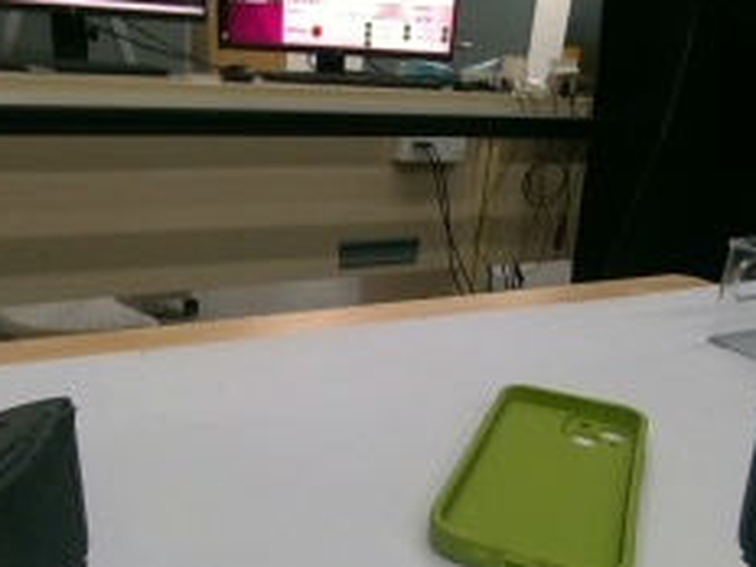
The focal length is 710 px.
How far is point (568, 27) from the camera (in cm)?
201.7
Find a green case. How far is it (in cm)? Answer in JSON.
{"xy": [536, 513], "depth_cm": 29.5}
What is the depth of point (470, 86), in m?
1.792
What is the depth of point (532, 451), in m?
0.342
